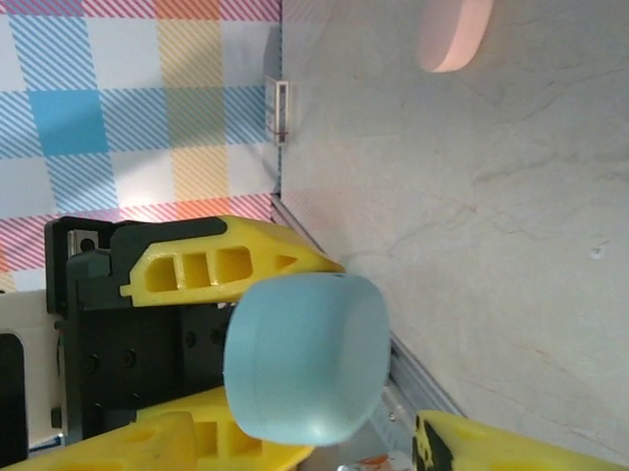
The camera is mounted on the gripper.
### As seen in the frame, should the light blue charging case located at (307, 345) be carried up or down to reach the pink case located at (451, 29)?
up

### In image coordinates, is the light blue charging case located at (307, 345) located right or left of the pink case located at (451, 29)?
left

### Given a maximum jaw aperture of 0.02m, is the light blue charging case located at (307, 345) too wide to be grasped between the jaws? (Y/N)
Y

